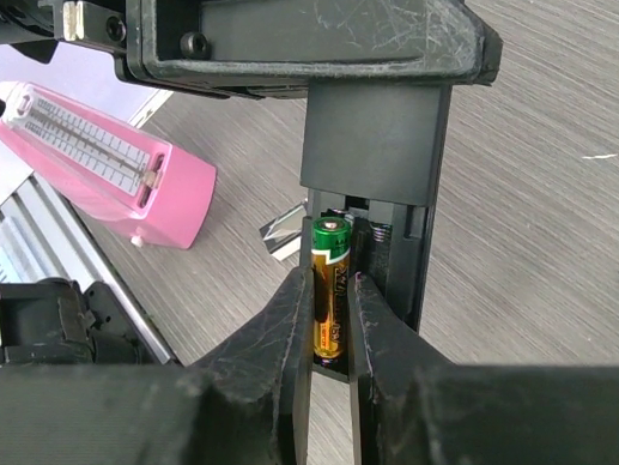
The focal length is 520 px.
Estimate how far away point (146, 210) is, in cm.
47.4
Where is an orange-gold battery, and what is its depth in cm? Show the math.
Pixel: (329, 230)
Opposite edges: (326, 363), (332, 217)
Apparent size = √((332 - 326)² + (363 - 217)²) = 146 px
Real size ≈ 4.0 cm
Distance from the camera = focal length × real size / apparent size = 520 × 4.0 / 146 = 14.2 cm
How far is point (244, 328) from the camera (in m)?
0.099
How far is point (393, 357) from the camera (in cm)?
8.5
